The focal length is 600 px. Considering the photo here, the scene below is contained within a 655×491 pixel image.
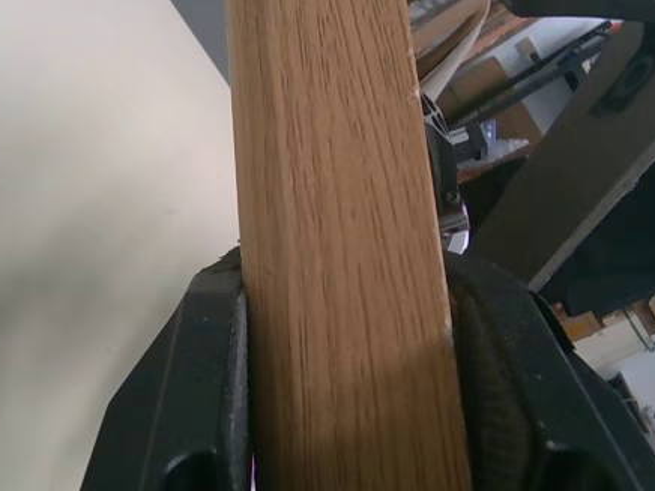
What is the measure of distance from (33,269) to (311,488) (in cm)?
24.6

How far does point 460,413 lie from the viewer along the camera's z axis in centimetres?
7.5

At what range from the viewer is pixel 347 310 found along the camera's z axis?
78 millimetres

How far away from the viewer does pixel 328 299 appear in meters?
0.08

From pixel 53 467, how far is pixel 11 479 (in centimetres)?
2.0

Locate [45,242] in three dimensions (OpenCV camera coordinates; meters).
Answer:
(-0.141, -0.001, 0.289)

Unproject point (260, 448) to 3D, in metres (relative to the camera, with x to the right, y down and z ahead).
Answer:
(-0.009, 0.026, 0.077)

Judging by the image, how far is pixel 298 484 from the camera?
72mm

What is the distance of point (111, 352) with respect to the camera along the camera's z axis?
29.3cm

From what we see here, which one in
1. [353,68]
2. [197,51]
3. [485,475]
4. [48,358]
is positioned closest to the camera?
[485,475]

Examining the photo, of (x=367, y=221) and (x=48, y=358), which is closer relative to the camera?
(x=367, y=221)

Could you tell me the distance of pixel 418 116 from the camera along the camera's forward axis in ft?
0.30

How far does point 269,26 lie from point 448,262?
4.7cm

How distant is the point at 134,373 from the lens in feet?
0.22

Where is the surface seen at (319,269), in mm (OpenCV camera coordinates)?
(-1, 3, 81)

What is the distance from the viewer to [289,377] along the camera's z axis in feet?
0.25

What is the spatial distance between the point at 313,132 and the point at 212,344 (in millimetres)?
36

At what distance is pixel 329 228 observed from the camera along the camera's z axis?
0.08 metres

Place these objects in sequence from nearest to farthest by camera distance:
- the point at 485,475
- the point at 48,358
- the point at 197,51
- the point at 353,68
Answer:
the point at 485,475 < the point at 353,68 < the point at 48,358 < the point at 197,51

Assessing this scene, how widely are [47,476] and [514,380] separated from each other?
0.23 meters

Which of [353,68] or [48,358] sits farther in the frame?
[48,358]

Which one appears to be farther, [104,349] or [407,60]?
[104,349]
